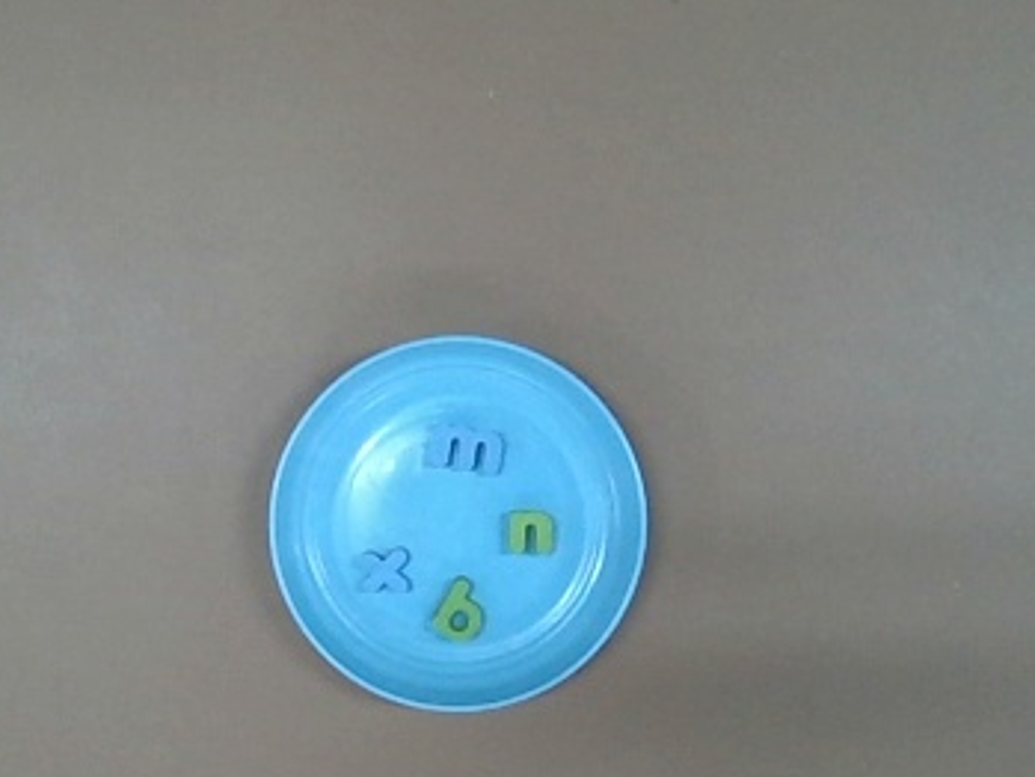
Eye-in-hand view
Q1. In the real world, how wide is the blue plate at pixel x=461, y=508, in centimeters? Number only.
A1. 19.9

